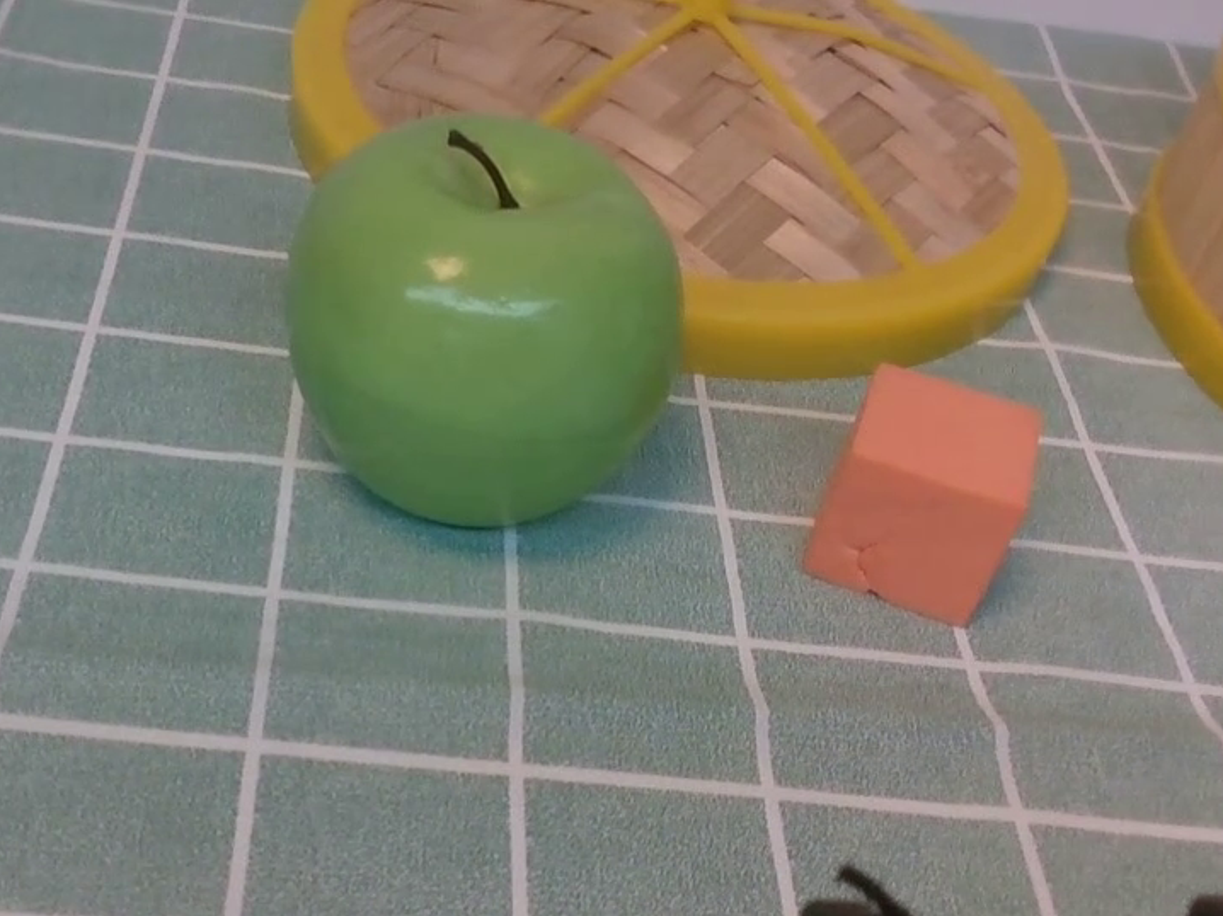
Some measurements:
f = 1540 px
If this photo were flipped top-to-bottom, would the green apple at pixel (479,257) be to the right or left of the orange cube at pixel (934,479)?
left
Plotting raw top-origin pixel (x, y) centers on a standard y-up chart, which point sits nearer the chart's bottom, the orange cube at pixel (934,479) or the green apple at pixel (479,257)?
the green apple
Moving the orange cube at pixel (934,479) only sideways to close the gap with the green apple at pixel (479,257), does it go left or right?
left
